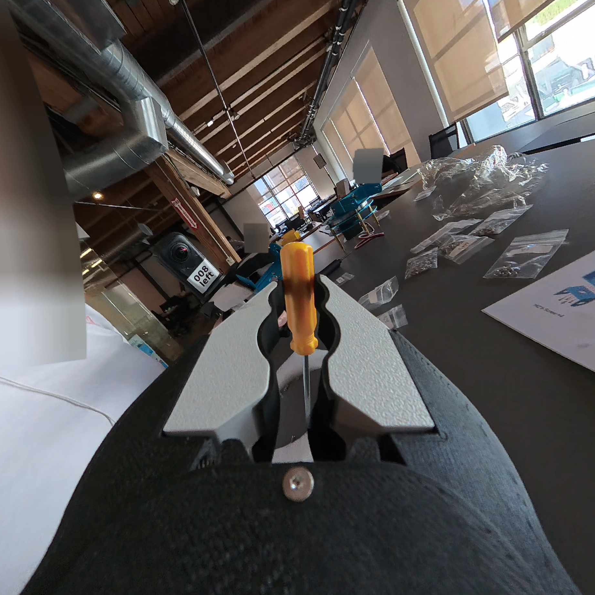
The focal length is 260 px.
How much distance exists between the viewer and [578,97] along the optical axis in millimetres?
2897

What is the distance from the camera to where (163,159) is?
335.1 cm

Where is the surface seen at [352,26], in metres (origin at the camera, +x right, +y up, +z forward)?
(0.961, 4.725, 4.652)

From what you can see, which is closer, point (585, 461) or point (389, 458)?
point (389, 458)

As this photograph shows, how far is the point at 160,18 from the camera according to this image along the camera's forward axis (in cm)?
275.6

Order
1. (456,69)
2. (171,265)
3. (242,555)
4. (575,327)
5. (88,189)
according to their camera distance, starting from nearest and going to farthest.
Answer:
(242,555)
(575,327)
(171,265)
(88,189)
(456,69)

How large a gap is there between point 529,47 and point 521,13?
365mm

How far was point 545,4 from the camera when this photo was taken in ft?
8.476

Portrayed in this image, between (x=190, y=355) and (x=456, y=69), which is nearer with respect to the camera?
(x=190, y=355)

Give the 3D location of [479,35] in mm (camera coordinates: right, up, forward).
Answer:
(2251, 3233, 3259)

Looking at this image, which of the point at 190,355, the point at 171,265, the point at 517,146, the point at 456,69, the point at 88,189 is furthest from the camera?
the point at 456,69

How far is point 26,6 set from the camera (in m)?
1.364

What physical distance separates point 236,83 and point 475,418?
18.960ft

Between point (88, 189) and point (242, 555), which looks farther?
point (88, 189)

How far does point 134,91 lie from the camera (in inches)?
91.25

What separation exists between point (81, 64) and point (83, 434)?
2742 millimetres

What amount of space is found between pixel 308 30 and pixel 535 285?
5.980 meters

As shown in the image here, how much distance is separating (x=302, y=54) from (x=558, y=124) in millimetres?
5550

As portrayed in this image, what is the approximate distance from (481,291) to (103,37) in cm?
264.4

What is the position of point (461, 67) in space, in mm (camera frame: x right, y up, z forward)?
(2292, 3190, 3660)

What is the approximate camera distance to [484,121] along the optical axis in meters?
4.021

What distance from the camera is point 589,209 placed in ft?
0.756

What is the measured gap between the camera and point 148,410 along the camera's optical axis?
0.224 feet
